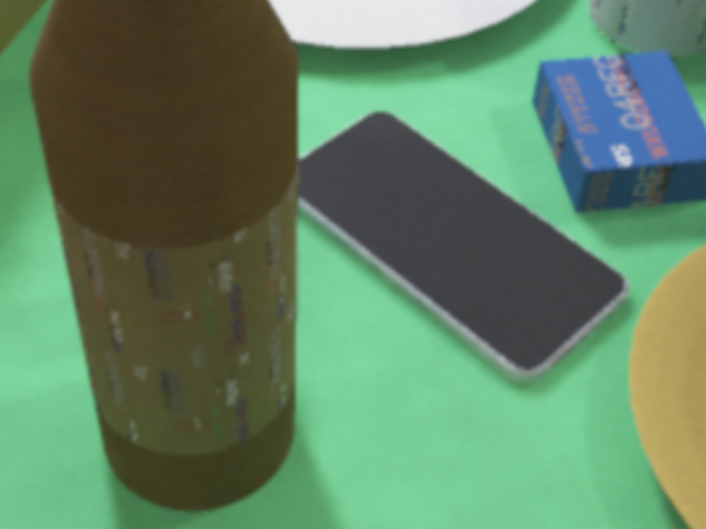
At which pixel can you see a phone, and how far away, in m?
(458, 244), 0.538 m

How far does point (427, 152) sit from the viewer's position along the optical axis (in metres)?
0.575

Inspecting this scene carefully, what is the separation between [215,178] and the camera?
1.072 ft

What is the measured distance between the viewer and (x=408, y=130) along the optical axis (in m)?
0.584

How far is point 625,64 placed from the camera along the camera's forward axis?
0.591 m

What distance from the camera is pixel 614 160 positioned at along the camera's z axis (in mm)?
547

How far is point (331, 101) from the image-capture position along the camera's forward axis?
1.993 ft

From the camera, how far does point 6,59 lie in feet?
2.029

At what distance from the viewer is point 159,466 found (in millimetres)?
436
